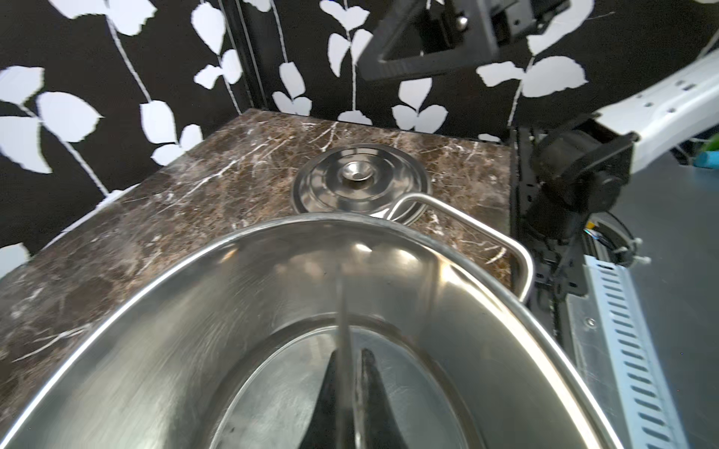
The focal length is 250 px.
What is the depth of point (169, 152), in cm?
60.2
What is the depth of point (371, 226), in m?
0.18
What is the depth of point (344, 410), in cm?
6.6
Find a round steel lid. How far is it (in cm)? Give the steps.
Location: (358, 176)
Edges: (296, 176), (430, 183)
Apparent size = sqrt((430 - 296)^2 + (183 - 176)^2) = 134 px
Real size ≈ 25.9 cm
Distance from the camera = focal length * real size / apparent size = 250 * 25.9 / 134 = 48.3 cm
